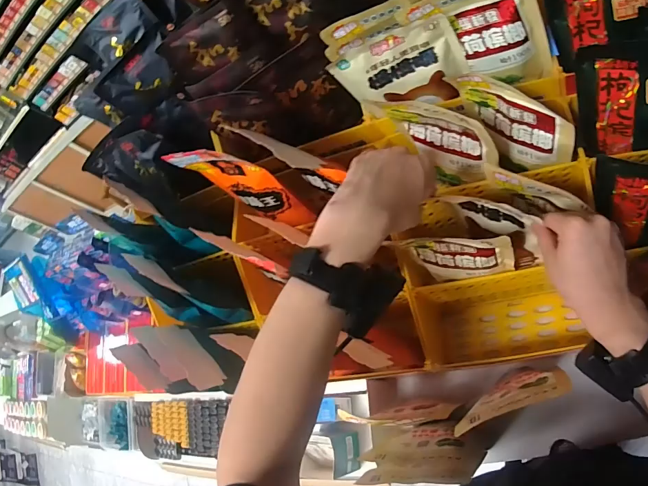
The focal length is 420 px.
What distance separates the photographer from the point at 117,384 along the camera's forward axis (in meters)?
0.916

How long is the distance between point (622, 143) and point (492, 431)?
0.460 meters

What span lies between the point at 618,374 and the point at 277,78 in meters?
0.515

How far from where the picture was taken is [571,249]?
1.034ft

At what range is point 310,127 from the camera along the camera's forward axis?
59.9 cm

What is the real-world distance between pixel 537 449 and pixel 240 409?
479 millimetres

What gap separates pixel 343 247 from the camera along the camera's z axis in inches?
12.98

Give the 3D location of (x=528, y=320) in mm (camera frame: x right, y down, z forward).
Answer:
(317, 119, 599)

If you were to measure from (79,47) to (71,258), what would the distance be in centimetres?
42.6

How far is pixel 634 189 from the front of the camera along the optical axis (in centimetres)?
34.8

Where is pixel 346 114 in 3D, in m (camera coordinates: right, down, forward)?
(0.029, -0.190, 0.607)

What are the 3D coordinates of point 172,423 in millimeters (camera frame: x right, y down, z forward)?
(-318, 348, 760)

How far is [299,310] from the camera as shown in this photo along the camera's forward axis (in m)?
0.317

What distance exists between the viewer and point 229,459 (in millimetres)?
296

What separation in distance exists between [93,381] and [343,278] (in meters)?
0.971

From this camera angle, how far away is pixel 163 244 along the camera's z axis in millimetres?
692

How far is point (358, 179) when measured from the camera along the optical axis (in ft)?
1.214
